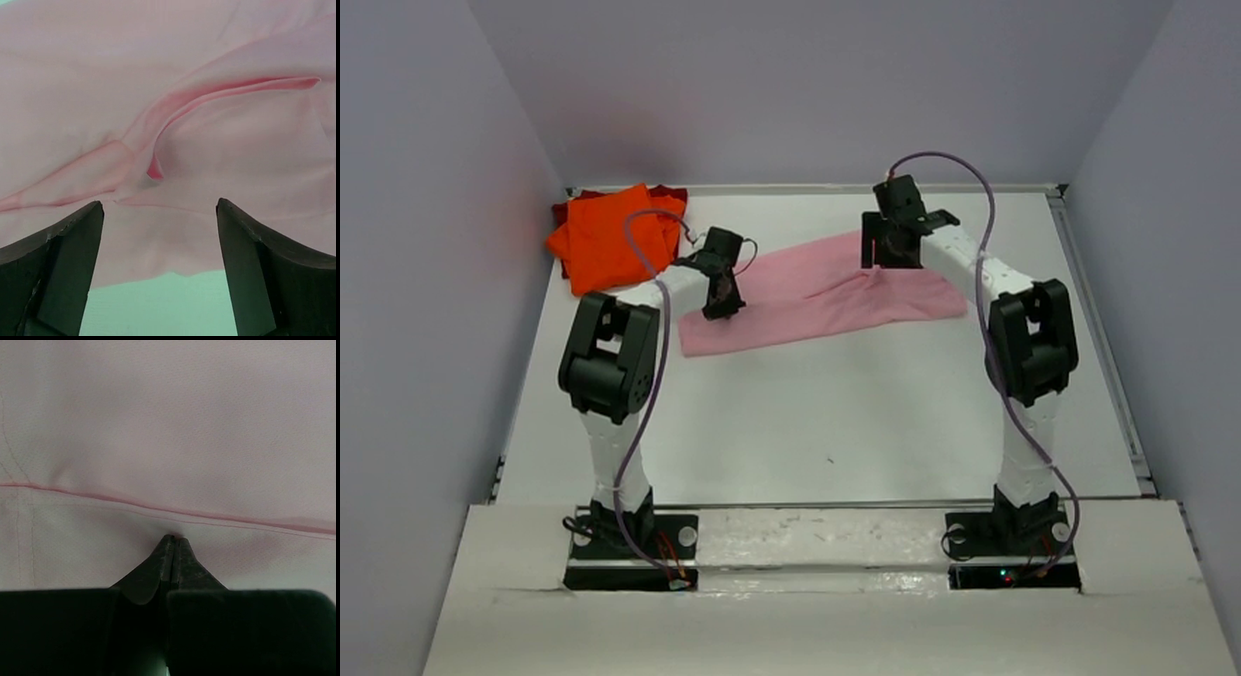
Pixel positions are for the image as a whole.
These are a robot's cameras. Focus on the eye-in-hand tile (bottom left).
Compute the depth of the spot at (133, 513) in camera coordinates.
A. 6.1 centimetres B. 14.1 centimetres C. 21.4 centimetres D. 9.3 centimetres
B. 14.1 centimetres
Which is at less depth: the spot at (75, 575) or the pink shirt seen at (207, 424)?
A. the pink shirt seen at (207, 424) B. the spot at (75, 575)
A. the pink shirt seen at (207, 424)
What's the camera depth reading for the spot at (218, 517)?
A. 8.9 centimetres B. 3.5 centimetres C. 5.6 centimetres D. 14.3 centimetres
D. 14.3 centimetres
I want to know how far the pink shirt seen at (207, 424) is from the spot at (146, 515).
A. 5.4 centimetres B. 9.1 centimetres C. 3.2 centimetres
A. 5.4 centimetres
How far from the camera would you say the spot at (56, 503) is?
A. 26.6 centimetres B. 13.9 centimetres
B. 13.9 centimetres
